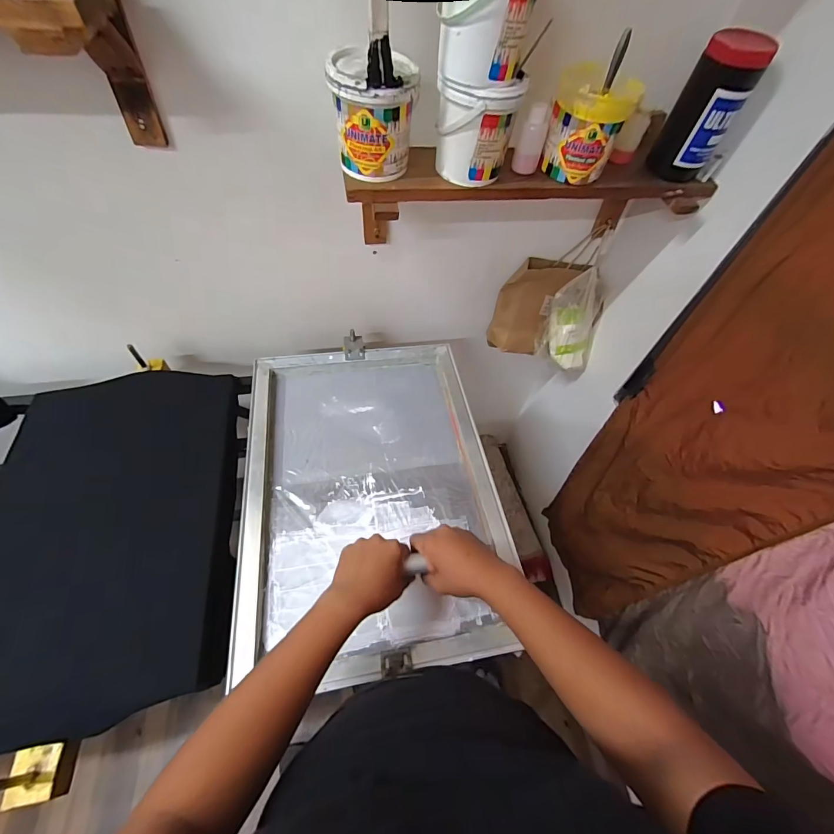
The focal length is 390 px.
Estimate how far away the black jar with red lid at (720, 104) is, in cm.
62.4
